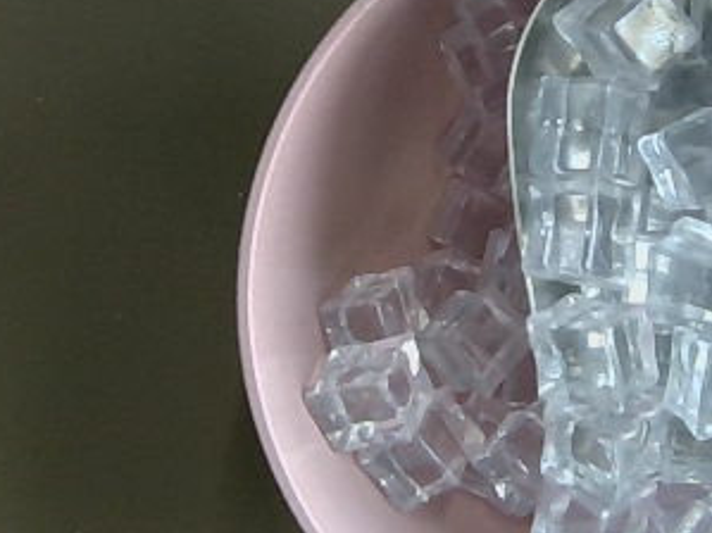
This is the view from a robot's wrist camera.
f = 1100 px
Q1. How far does the camera sit from the point at (298, 84)? In inches, please.
A1. I'd say 9.8 inches.

Q2. How far does the camera sit from the point at (501, 455)? In inches, please.
A2. I'd say 11.7 inches.

Q3. How far does the camera sit from the point at (27, 429)? In inches, please.
A3. I'd say 14.2 inches.

Q4. How far does the camera sit from the point at (591, 196)? In inches, please.
A4. I'd say 10.0 inches.

Q5. How far does the camera sit from the point at (253, 310)? In inches, please.
A5. I'd say 10.1 inches.

Q6. How far does the camera sit from the point at (377, 320)? In inches, please.
A6. I'd say 11.8 inches.

